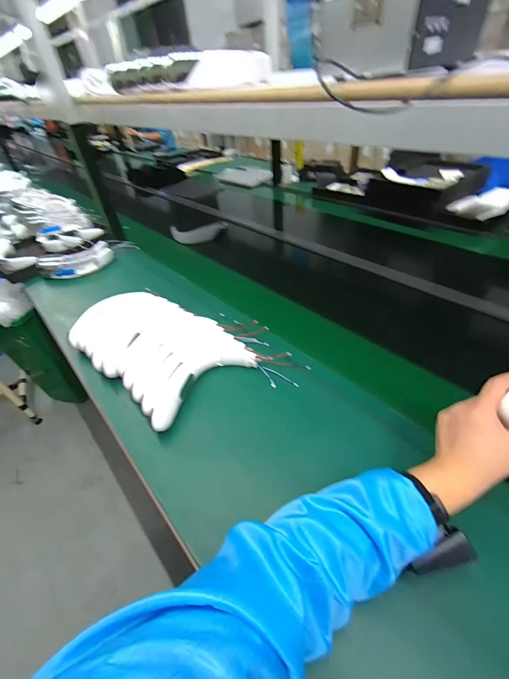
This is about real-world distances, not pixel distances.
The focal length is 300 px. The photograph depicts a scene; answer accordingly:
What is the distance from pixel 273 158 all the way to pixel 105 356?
1.413 meters

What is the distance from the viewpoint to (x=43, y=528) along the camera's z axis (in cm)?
112.1

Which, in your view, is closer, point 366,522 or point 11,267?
point 366,522

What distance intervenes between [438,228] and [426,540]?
1369 mm

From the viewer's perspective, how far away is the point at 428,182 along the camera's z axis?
1.156 m

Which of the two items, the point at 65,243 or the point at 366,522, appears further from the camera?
the point at 65,243

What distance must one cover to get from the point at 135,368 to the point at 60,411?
4.171ft

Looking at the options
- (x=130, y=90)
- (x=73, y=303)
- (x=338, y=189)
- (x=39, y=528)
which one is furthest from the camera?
(x=338, y=189)

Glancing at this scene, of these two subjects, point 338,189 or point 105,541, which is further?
point 338,189

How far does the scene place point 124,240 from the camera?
1187 millimetres

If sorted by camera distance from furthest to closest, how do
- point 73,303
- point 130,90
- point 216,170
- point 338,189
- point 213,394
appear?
point 216,170 > point 338,189 > point 73,303 > point 130,90 > point 213,394

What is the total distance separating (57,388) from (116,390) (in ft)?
3.904

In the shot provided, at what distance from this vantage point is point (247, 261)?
133.3 cm

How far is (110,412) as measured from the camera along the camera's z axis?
1.954 ft

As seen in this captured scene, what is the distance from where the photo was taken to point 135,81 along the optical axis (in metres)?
0.651

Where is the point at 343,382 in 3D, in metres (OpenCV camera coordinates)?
(0.171, 0.083, 0.575)

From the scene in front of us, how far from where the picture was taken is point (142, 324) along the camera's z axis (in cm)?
72.1

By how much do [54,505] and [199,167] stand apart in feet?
7.081

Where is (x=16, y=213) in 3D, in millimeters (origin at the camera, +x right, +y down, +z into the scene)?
(-1027, -544, 1298)

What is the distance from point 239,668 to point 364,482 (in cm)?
21.2

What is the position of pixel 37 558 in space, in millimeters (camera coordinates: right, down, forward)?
(-764, 771, 1057)

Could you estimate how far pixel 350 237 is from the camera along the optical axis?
2441 mm

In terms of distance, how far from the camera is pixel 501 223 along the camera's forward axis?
3.608 ft
